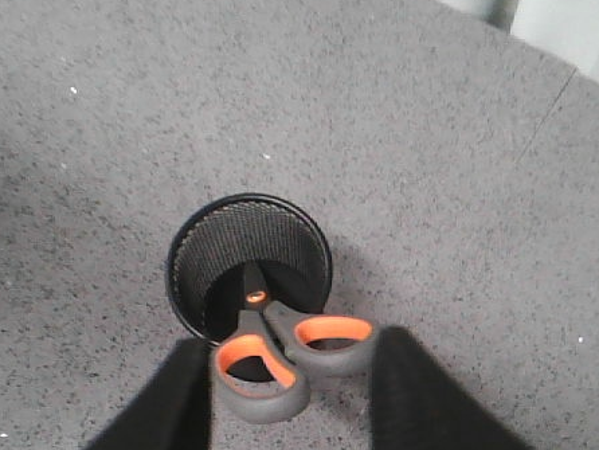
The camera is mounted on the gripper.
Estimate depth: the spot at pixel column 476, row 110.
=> 0.500m.
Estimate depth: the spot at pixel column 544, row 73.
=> 0.512m.
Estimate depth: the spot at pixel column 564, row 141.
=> 0.488m.
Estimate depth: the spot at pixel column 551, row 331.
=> 0.430m.
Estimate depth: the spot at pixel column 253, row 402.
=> 0.260m.
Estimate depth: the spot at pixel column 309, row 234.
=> 0.370m.
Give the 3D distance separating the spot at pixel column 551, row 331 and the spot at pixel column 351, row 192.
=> 0.161m.
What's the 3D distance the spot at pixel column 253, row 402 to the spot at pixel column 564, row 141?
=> 0.339m.
